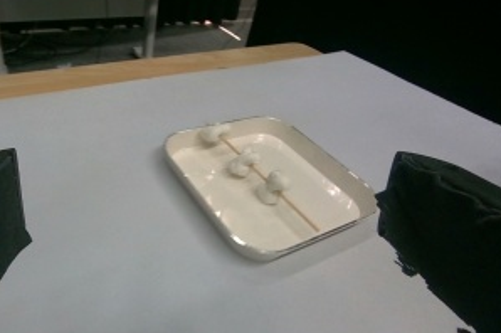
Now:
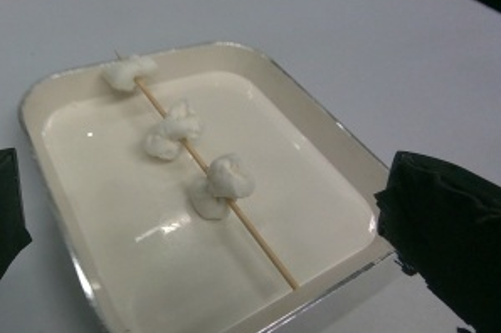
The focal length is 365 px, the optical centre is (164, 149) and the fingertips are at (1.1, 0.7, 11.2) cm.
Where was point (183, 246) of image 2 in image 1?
[257, 216]
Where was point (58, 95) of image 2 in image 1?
[178, 143]
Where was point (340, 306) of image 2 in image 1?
[341, 246]
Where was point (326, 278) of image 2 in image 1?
[334, 228]
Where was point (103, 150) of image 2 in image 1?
[206, 172]
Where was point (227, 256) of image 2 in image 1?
[280, 220]
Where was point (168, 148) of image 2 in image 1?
[243, 169]
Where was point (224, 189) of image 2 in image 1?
[277, 185]
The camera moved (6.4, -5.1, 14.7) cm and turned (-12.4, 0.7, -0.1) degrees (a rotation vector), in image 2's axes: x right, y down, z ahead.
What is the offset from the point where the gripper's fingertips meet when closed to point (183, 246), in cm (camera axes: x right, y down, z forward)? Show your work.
In image 1: (257, 216)
Lens distortion: small
Without the rotation = (257, 216) rotated by (12.4, -0.7, 0.1) degrees = (251, 136)
Parallax in y = 136 - 246 = -110 px
Pixels from centre = 136 - 149 = -13 px
Depth = (focal length × move down - pixels from centre × move ahead) / parallax = (365 × (-5.1) - (-13) × 14.7) / (-110) = (-1861.5 - (-191.1)) / (-110) = -1670.4 / (-110) = 15.2 cm
Right of the camera = (x - centre x) × depth / focal length = (183 - 164) × 15.2 / 365 = 0.8 cm
Down from the camera = (y - centre y) × depth / focal length = (246 - 149) × 15.2 / 365 = 4.0 cm
Offset = (right, down, depth) - fingertips = (0.8, 4.0, 15.2) - (1.1, 0.7, 11.2) = (-0.3, 3.3, 4.0) cm
Would closing now pinch that exact spot? no
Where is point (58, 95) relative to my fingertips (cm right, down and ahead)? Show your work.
In image 1: (178, 143)
Lens distortion: small
Without the rotation = (178, 143) rotated by (12.4, -0.7, 0.1) degrees = (174, 62)
Parallax in x = 174 - 58 = 116 px
Pixels from centre = 174 - 164 = 10 px
Depth = (focal length × move right - pixels from centre × move ahead) / parallax = (365 × 6.4 - 10 × 14.7) / 116 = (2336 - 147) / 116 = 2189 / 116 = 18.9 cm
Right of the camera = (x - centre x) × depth / focal length = (58 - 164) × 18.9 / 365 = -5.5 cm
Down from the camera = (y - centre y) × depth / focal length = (95 - 149) × 18.9 / 365 = -2.8 cm
Offset = (right, down, depth) - fingertips = (-5.5, -2.8, 18.9) - (1.1, 0.7, 11.2) = (-6.6, -3.5, 7.7) cm
Would closing now pinch that exact spot? no
